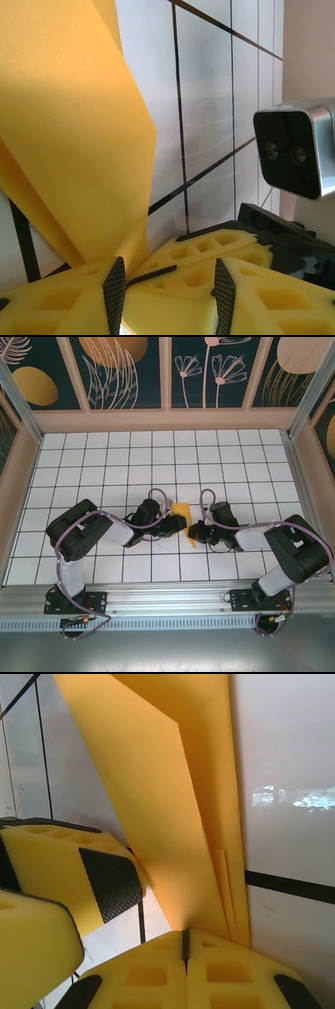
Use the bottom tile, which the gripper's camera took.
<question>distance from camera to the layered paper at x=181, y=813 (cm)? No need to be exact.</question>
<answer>8</answer>
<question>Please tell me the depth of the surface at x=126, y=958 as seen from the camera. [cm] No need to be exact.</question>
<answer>7</answer>
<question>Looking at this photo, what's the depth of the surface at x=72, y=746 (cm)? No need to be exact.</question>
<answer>15</answer>
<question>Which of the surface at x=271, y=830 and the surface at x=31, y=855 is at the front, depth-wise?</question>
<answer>surface at x=271, y=830</answer>
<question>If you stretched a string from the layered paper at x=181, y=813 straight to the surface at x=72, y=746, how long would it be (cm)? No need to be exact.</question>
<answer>10</answer>
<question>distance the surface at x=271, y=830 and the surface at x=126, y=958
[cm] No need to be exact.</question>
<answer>5</answer>
